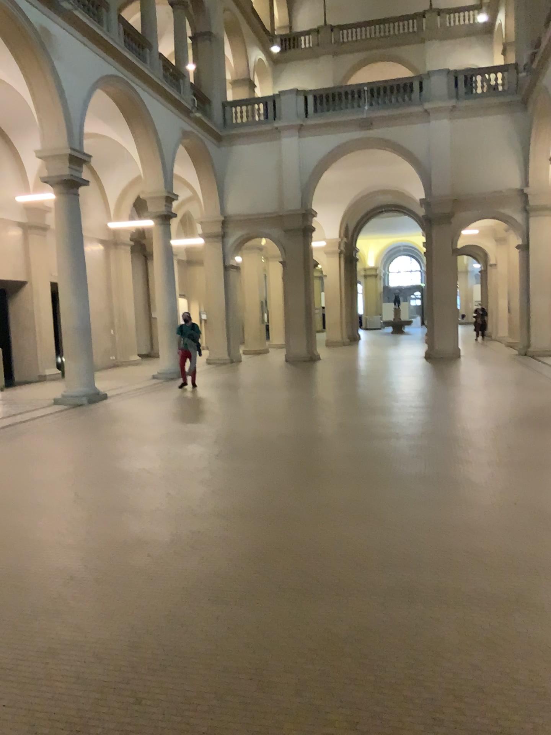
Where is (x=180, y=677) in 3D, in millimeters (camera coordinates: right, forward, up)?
(-400, 2617, -1360)

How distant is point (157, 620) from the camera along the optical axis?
3.11 metres

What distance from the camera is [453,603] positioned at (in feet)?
10.4

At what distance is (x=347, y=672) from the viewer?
8.54ft

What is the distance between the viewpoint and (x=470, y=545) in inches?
153

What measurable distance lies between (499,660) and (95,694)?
1721mm

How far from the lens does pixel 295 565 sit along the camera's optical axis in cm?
370

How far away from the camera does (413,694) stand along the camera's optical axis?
2438 millimetres

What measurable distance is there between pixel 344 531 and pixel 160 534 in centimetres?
129

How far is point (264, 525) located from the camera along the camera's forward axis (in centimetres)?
441

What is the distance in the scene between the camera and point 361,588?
3359mm

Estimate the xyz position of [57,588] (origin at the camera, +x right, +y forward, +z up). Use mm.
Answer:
(-1251, 3531, -1322)

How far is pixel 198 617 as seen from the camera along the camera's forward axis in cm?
312

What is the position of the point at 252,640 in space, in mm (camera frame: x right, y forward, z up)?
(-102, 2879, -1321)
